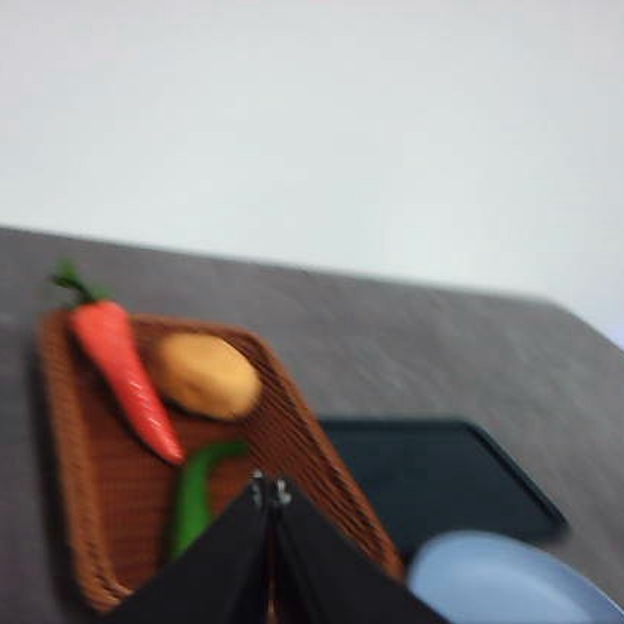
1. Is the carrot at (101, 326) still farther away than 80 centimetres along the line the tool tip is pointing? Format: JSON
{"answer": false}
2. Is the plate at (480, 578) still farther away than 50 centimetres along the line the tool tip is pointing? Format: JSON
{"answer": false}
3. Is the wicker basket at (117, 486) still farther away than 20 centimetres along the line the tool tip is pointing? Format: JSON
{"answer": true}
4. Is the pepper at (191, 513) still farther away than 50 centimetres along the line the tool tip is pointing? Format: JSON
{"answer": false}
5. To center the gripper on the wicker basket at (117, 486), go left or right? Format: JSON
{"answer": "left"}
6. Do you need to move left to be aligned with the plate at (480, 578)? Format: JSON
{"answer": false}
